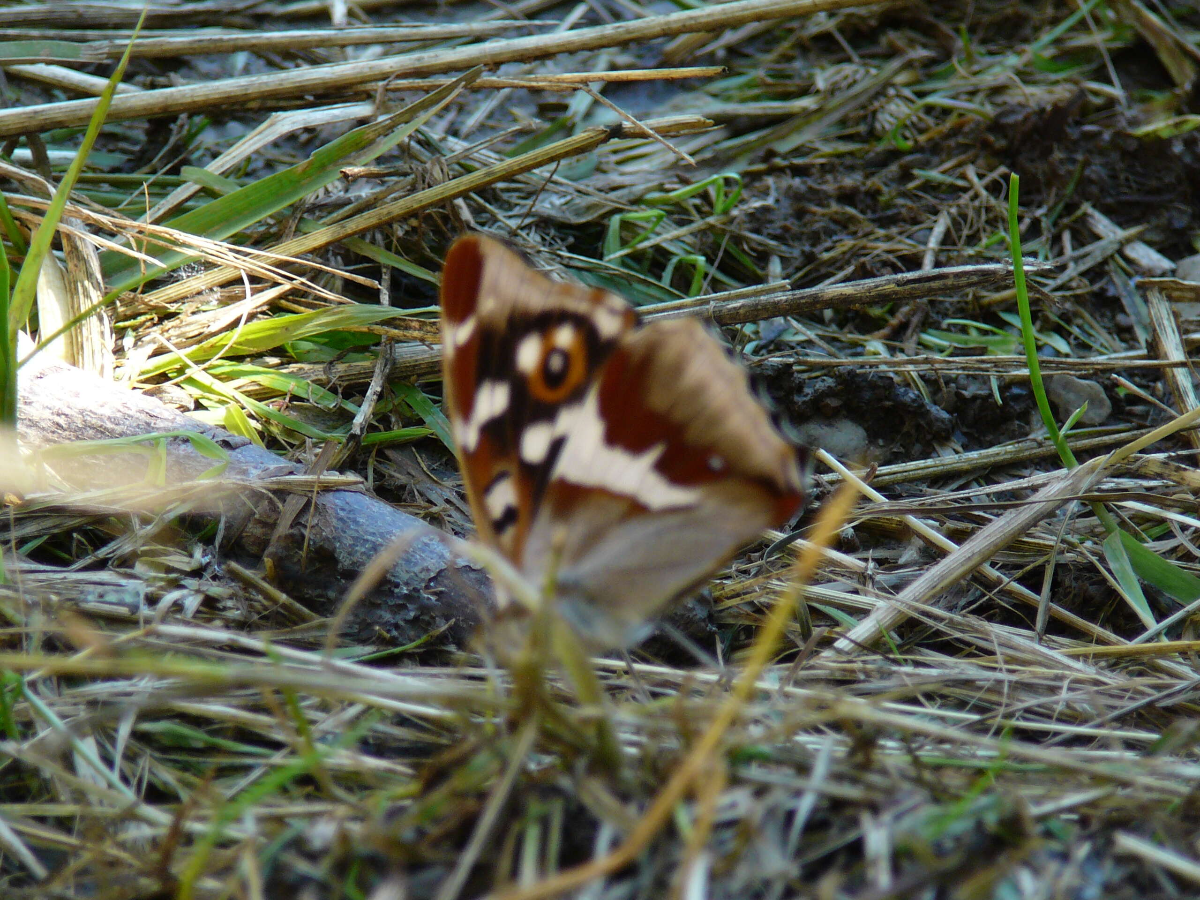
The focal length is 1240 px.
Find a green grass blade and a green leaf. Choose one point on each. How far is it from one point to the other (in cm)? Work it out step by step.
Green grass blade: at (286, 186), depth: about 14.3 cm
Green leaf: at (276, 333), depth: about 13.9 cm
Difference across the image: about 1.7 cm
Depth difference = 14.3 - 13.9 = 0.4 cm
Straight-line distance = sqrt(difference across the image^2 + depth difference^2) = sqrt(1.7^2 + 0.4^2) = 1.7 cm
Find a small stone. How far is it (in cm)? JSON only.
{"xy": [836, 438], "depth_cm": 14.1}
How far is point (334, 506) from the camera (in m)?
0.116
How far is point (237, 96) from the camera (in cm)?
15.6
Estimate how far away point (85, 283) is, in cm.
13.5
